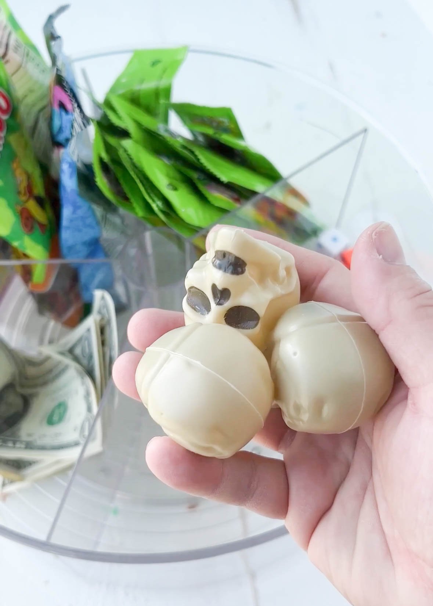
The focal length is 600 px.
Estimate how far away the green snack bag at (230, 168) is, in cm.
22.5
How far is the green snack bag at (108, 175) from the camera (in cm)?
22.1
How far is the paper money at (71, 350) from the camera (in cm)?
24.3
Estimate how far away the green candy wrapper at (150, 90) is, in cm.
23.2
